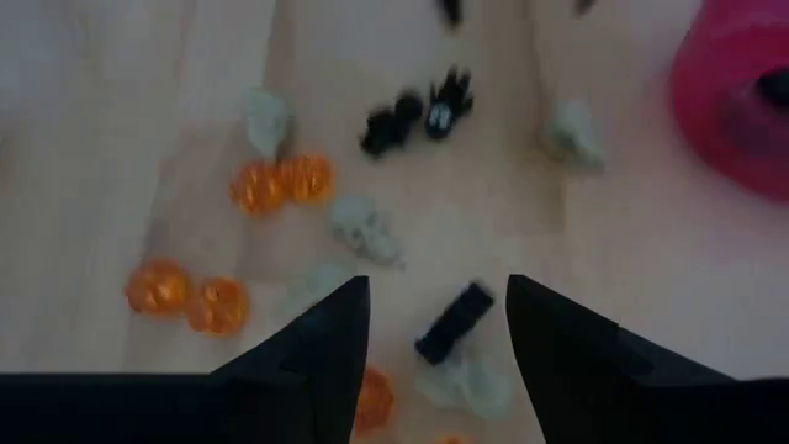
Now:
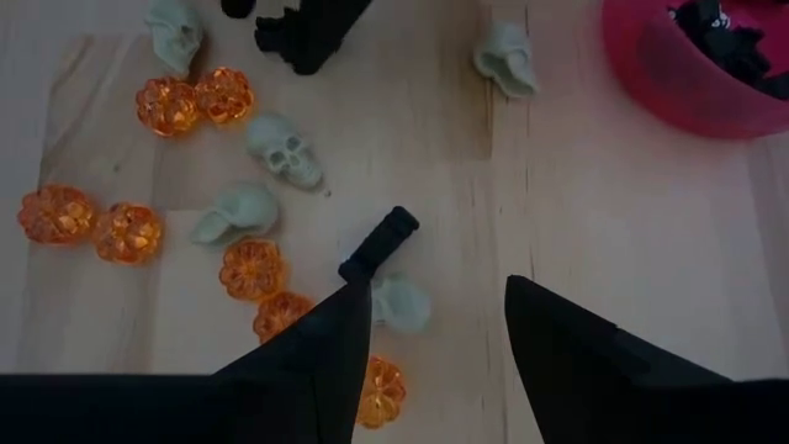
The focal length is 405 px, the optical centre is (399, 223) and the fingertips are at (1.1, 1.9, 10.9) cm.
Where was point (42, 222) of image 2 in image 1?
[143, 294]
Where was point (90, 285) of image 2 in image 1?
[179, 354]
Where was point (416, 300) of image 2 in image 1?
[496, 382]
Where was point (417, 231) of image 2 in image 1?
[492, 308]
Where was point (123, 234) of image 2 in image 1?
[212, 307]
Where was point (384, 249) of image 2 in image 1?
[459, 326]
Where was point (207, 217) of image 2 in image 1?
[290, 293]
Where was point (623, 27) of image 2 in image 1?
[693, 97]
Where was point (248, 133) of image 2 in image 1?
[329, 210]
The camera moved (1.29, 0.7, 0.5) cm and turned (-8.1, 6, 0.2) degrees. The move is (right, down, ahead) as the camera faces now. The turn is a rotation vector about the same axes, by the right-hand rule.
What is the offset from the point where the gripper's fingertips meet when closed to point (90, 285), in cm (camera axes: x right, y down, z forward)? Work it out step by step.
In image 1: (179, 354)
Lens distortion: small
Corrected for the turn = (179, 354) rotated by (8.1, -6, -0.2) degrees = (130, 300)
Disparity in x = 130 - 90 = 40 px
Pixels from centre = 130 - 399 = -269 px
Depth = (focal length × move right - pixels from centre × move ahead) / disparity = (405 × 1.29 - (-269) × 0.5) / 40 = (522.45 - (-134.5)) / 40 = 656.95 / 40 = 16.4 cm
Right of the camera ≈ -12.7 cm
Down from the camera ≈ 2.6 cm
Offset = (right, down, depth) - fingertips = (-12.7, 2.6, 16.4) - (1.1, 1.9, 10.9) = (-13.8, 0.7, 5.5) cm
Would the fingertips close on that exact spot? no
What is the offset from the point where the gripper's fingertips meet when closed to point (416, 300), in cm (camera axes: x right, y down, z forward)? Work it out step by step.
In image 1: (496, 382)
Lens distortion: small
Corrected for the turn = (496, 382) rotated by (8.1, -6, -0.2) degrees = (449, 316)
Disparity in x = 449 - 416 = 33 px
Pixels from centre = 449 - 399 = 50 px
Depth = (focal length × move right - pixels from centre × move ahead) / disparity = (405 × 1.29 - 50 × 0.5) / 33 = (522.45 - 25) / 33 = 497.45 / 33 = 15.1 cm
Right of the camera = (x - centre x) × depth / focal length = (416 - 399) × 15.1 / 405 = 0.6 cm
Down from the camera = (y - centre y) × depth / focal length = (300 - 223) × 15.1 / 405 = 2.9 cm
Offset = (right, down, depth) - fingertips = (0.6, 2.9, 15.1) - (1.1, 1.9, 10.9) = (-0.5, 1.0, 4.2) cm
Would the fingertips close on that exact spot? no
